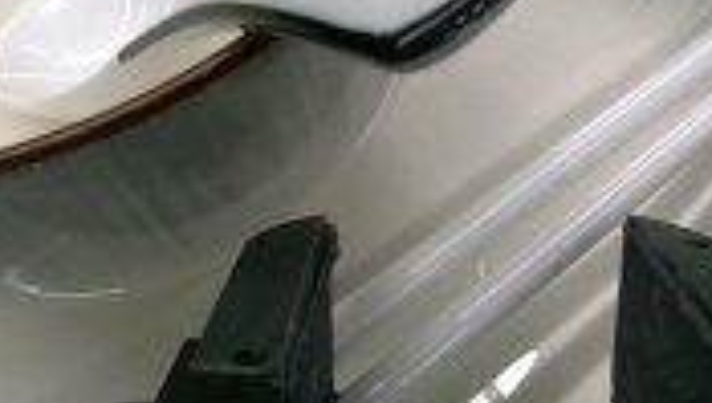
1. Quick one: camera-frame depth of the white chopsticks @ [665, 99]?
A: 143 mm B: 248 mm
A: 143 mm
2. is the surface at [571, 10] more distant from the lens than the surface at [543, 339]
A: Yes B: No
A: Yes
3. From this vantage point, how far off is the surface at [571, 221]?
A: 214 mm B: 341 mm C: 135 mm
C: 135 mm
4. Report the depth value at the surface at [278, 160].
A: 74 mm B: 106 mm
B: 106 mm
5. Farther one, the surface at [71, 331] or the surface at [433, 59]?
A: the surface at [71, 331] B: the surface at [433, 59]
A: the surface at [71, 331]
